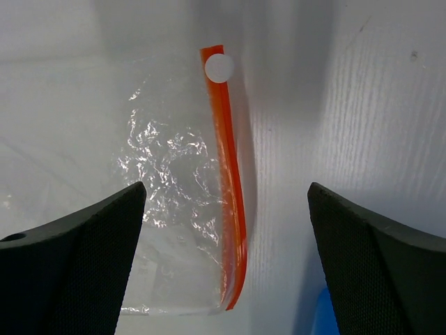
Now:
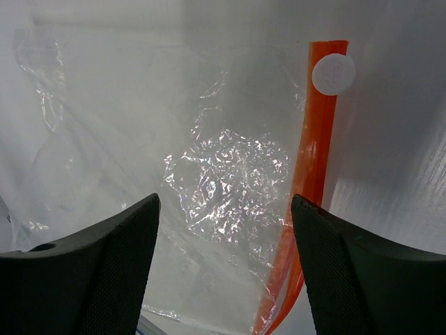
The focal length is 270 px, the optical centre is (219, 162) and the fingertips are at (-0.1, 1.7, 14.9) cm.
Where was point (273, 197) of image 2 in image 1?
[204, 177]
